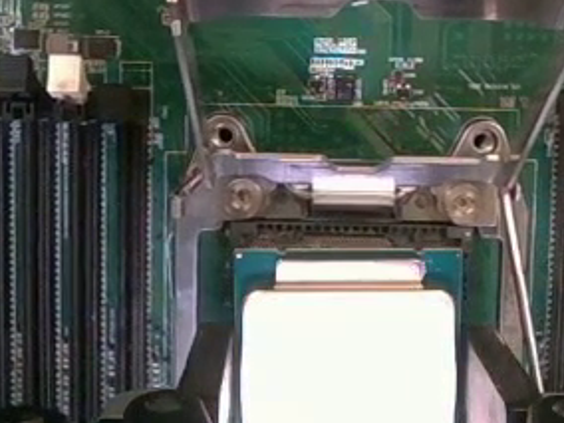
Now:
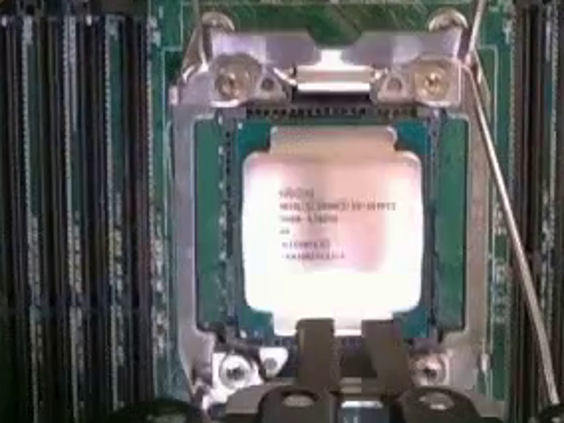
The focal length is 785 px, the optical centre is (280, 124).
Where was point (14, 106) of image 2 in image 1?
[0, 212]
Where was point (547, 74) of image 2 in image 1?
out of view
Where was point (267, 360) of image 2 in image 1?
out of view
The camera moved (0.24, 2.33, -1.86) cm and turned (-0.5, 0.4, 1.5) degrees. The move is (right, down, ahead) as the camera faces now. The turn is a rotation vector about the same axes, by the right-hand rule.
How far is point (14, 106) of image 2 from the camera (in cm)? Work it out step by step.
Match in image 1: (0, 212)
Lens distortion: small
Corrected for the turn = (0, 212) rotated by (0.5, -0.4, -1.5) degrees = (-4, 213)
Parallax in y = 213 - 106 = 107 px
Pixels from centre = 213 - 124 = 89 px
Depth = (focal length * move down - pixels from centre * move ahead) / parallax = (785 * 2.33 - 89 * (-1.86)) / 107 = (1829.05 - (-165.54)) / 107 = 1994.59 / 107 = 18.6 cm
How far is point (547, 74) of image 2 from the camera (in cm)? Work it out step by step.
Match in image 1: out of view, so can't triangulate
Depth by eye: about 18.4 cm
